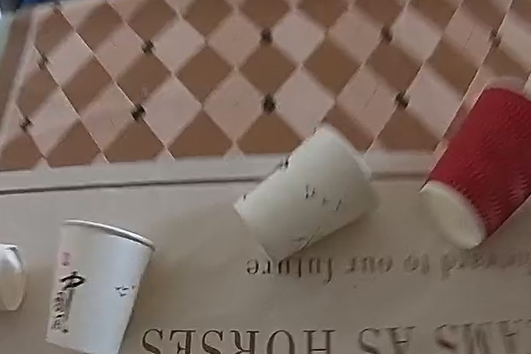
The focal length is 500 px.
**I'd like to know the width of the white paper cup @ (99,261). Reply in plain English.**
61 mm, roughly.

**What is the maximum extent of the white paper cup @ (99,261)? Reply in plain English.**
Around 92 mm long.

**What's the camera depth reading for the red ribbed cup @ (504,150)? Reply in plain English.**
The depth is 313 mm.

